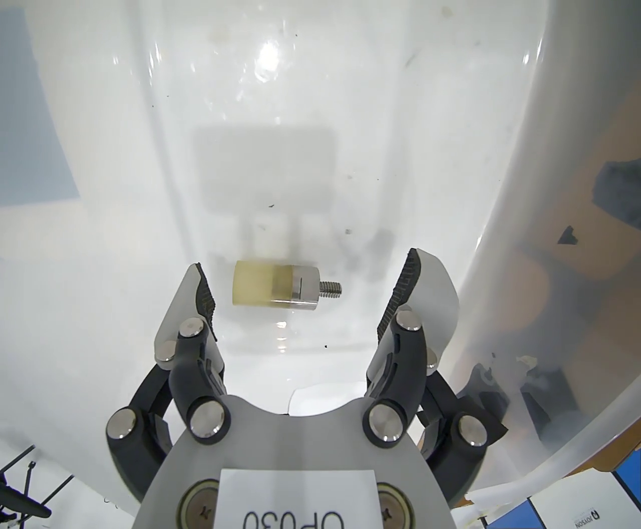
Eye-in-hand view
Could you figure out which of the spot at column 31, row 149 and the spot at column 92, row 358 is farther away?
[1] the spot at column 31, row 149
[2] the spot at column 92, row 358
[2]
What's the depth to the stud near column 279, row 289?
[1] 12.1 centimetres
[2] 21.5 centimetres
[1]
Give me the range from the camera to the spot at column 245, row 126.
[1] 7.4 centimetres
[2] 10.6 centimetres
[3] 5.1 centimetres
[2]
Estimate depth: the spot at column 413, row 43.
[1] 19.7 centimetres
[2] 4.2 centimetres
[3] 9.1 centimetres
[3]
